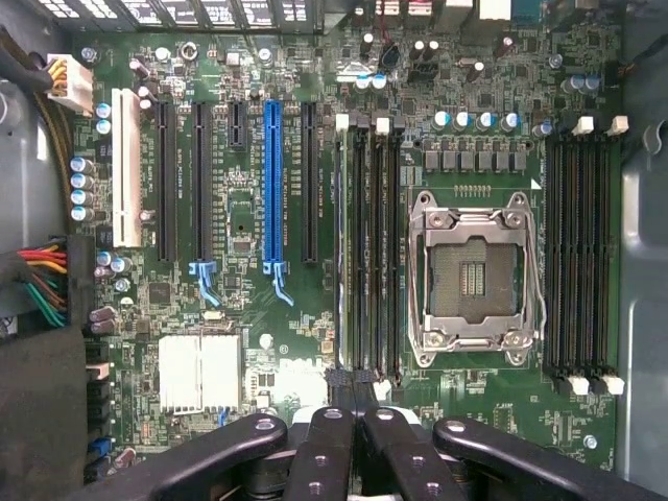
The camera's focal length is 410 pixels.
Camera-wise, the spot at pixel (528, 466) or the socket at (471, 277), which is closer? the spot at pixel (528, 466)
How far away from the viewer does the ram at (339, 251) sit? 23.8 centimeters
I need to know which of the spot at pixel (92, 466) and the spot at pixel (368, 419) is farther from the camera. the spot at pixel (92, 466)
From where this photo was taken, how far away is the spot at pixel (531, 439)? 24.7 centimeters
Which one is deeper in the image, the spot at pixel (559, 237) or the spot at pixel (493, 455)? the spot at pixel (559, 237)
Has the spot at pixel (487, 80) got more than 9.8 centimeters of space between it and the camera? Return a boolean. true
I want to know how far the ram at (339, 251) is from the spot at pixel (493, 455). 15.8 centimeters
